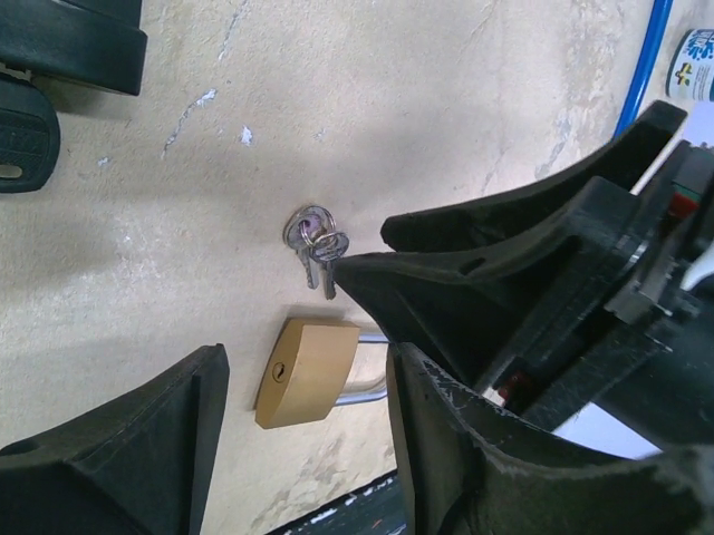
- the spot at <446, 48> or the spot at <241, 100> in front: The spot at <241, 100>.
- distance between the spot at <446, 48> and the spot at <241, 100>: 12.3 cm.
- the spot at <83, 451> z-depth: 6.6 cm.
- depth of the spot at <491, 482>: 6.2 cm.
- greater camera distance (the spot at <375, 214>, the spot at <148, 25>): The spot at <375, 214>.
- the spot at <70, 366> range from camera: 16.4 cm.
